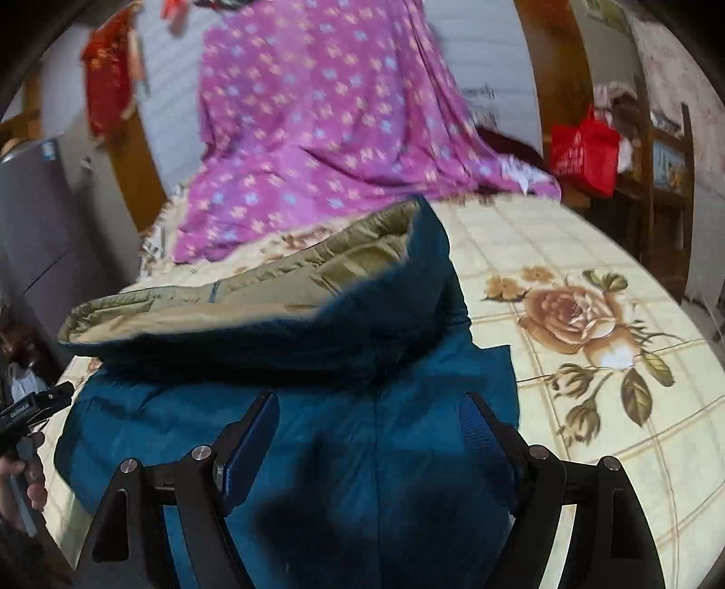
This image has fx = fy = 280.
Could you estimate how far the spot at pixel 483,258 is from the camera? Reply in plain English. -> 403 millimeters, roughly.
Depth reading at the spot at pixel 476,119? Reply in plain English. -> The camera is 841 millimeters from the spot at pixel 476,119.
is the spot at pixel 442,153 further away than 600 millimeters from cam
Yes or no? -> yes
